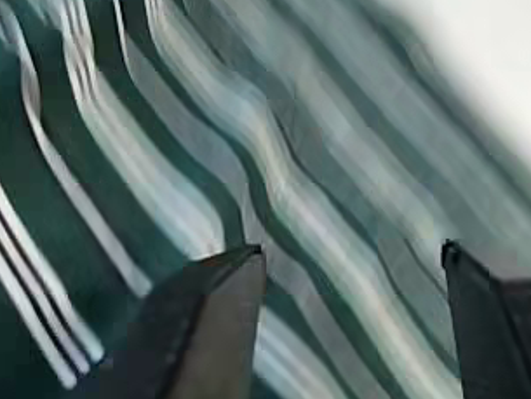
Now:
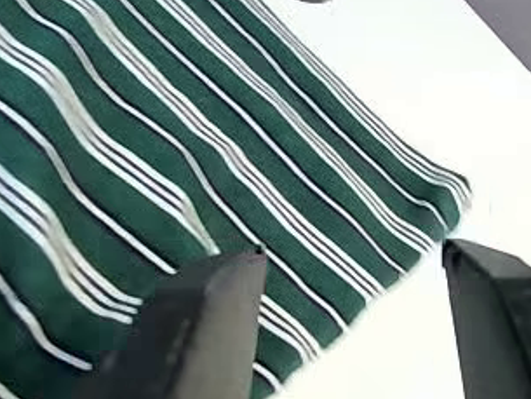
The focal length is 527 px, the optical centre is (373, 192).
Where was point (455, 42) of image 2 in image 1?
out of view
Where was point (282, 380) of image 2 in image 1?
out of view
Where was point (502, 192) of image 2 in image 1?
out of view
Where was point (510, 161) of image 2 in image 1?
out of view
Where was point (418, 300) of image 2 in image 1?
out of view
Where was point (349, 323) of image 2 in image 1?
out of view
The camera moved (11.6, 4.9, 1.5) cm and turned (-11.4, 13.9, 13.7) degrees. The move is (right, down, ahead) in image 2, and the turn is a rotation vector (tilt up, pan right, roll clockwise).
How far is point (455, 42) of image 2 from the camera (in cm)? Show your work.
In image 1: out of view, so can't triangulate
Depth by eye: about 33.2 cm
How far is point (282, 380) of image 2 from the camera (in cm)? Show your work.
In image 1: out of view, so can't triangulate
Depth by eye: about 17.2 cm
